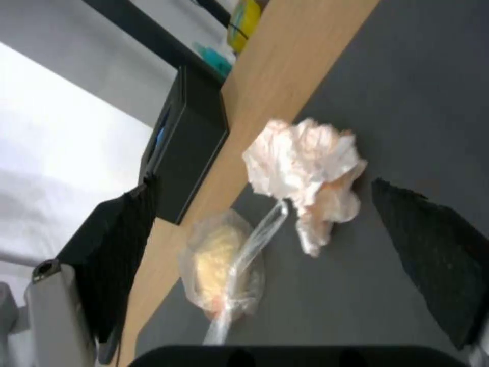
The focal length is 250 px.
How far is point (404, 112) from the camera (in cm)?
19.8
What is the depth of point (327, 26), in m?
0.304
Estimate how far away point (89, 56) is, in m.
0.562
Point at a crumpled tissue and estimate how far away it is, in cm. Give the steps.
Pixel: (305, 167)
Endpoints: (268, 121), (351, 219)
Size in the image = √((351 - 268)² + (219 - 121)²) = 128 px
Real size ≈ 11.6 cm
Depth = focal length × real size / size in the image = 250 × 11.6 / 128 = 22.7 cm
